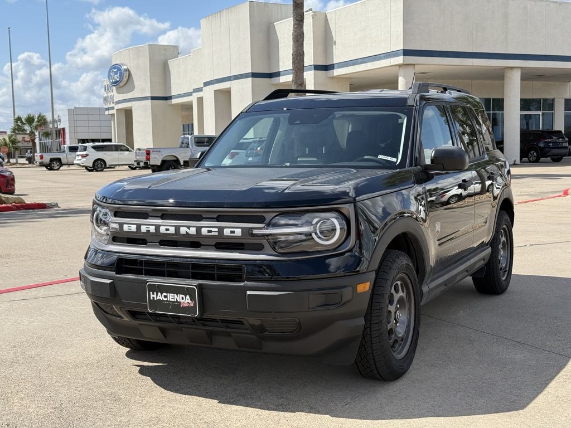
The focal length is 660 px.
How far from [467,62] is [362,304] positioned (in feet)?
96.4

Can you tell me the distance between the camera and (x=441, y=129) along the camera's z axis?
5.58 metres

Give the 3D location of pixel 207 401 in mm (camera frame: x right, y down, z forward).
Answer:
(-472, 1138, 4031)

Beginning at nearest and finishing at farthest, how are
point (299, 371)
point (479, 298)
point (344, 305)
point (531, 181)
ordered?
point (344, 305) → point (299, 371) → point (479, 298) → point (531, 181)

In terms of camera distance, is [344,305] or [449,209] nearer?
[344,305]

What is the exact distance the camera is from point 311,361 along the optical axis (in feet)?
15.5

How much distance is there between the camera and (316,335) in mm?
3760

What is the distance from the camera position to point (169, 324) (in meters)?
3.93

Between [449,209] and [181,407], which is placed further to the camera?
[449,209]

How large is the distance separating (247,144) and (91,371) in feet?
7.08

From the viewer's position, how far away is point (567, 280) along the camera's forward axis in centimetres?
731

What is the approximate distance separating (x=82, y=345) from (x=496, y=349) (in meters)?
3.16

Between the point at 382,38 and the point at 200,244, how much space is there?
1122 inches

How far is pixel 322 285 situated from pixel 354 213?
46 cm

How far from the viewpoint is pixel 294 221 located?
3699 mm

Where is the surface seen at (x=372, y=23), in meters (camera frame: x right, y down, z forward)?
(4.05, -8.89, 31.03)

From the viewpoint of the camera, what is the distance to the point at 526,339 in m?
5.22

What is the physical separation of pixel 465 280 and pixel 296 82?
1565 centimetres

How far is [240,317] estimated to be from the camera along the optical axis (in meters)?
3.71

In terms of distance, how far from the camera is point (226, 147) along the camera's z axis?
18.3 ft

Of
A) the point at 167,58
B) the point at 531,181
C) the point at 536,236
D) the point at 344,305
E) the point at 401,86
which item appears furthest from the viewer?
the point at 167,58

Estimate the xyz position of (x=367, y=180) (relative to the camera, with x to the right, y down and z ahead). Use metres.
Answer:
(0.51, -0.21, 4.11)
